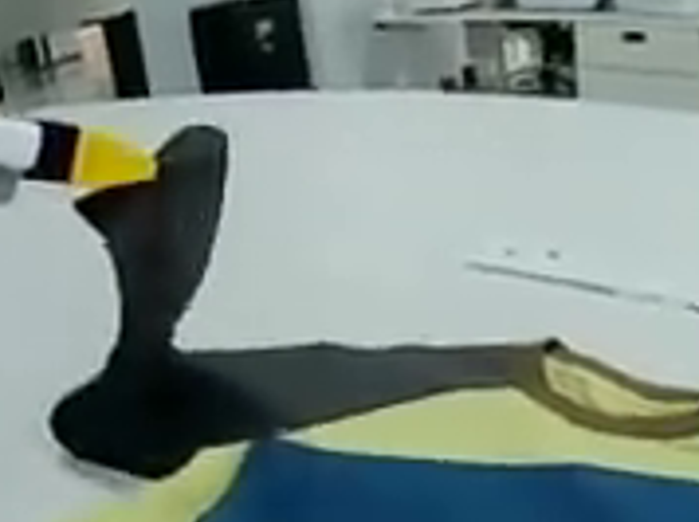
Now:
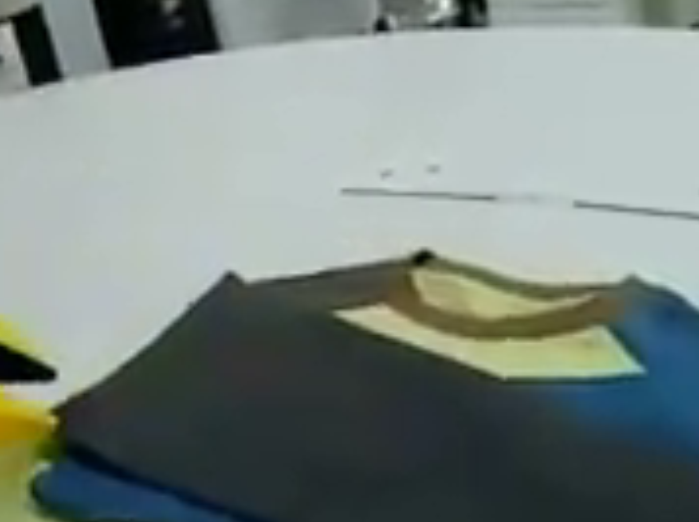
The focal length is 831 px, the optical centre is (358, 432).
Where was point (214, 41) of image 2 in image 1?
[306, 72]
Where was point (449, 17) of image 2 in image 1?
[532, 68]
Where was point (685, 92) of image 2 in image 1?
out of view
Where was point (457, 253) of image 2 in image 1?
[581, 344]
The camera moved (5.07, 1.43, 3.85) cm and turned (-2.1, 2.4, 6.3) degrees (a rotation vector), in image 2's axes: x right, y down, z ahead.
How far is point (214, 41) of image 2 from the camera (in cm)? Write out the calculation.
Same point in image 1: (306, 72)
Lens distortion: too large to triangulate
Estimated depth ≈ 256.1 cm
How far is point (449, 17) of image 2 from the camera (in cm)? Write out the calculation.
Same point in image 1: (532, 68)
Lens distortion: too large to triangulate
Estimated depth ≈ 281.4 cm
